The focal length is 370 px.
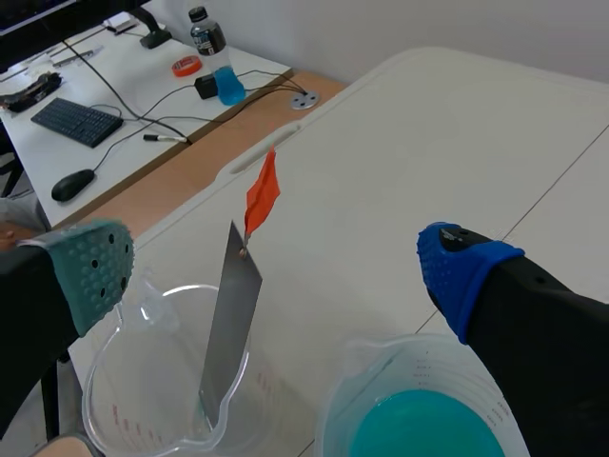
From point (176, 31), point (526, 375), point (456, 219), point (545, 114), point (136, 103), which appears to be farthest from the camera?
point (176, 31)

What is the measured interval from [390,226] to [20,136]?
1.218 m

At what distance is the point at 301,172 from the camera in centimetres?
39.0

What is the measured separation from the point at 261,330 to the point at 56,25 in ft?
3.618

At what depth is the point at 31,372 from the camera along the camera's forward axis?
7.9 cm

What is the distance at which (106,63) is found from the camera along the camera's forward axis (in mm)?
1289

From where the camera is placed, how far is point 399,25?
2.181ft

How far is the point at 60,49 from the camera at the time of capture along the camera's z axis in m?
1.487

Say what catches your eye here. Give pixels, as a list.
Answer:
- orange handle (262,190)

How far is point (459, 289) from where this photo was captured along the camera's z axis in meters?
0.095

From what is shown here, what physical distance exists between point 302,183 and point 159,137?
25.25 inches

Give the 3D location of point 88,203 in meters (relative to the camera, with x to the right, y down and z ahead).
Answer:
(-0.478, -0.050, 0.794)

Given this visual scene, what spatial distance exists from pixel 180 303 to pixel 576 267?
0.894ft

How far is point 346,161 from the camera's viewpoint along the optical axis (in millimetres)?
387

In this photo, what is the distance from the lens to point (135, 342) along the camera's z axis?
0.747 feet

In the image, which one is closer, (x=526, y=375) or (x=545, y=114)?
(x=526, y=375)

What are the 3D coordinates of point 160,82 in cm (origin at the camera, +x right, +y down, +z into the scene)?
(-44.4, -42.6, 109.3)

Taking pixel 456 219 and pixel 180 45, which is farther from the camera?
pixel 180 45
